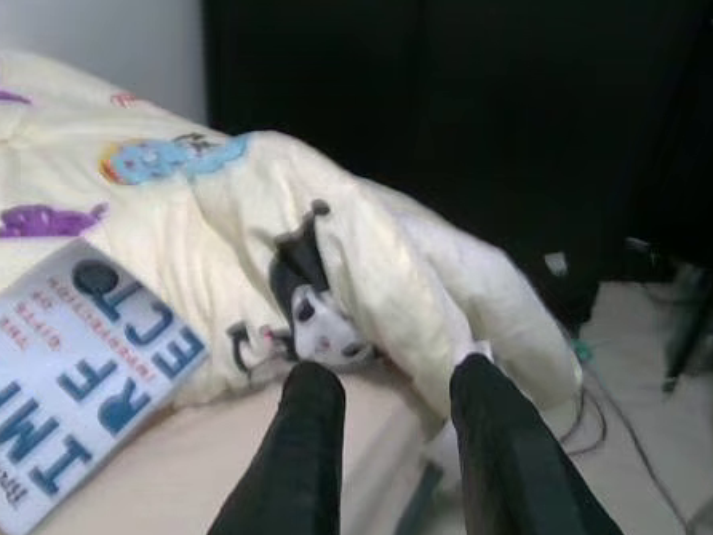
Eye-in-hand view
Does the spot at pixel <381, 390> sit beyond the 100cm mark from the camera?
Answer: no
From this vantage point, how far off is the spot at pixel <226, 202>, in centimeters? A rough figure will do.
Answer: Its depth is about 59cm.
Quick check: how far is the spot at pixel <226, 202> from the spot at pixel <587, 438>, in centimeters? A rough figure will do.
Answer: roughly 82cm
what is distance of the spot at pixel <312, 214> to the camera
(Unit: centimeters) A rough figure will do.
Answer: Roughly 56cm from the viewpoint.
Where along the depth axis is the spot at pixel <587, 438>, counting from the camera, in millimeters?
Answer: The spot at pixel <587, 438> sits about 1116mm away.
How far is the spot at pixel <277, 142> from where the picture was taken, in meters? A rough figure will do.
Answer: 0.64m or so.
